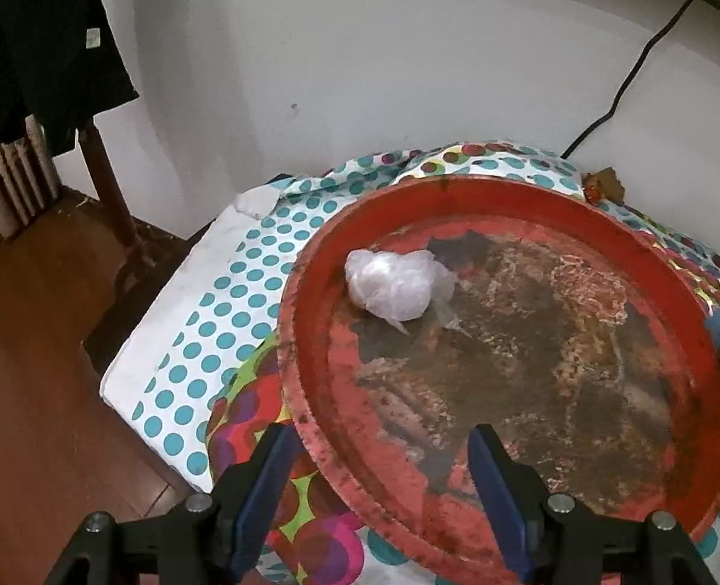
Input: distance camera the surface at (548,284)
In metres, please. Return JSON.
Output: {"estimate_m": 0.272}
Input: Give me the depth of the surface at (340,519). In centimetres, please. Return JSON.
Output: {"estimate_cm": 15.4}
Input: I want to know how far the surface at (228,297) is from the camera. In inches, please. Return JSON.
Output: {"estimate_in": 18.3}
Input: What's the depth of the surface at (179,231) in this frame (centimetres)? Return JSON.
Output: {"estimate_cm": 114.1}
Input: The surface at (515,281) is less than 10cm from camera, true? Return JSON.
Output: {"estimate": false}
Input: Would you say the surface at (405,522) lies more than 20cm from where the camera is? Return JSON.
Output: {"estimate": false}
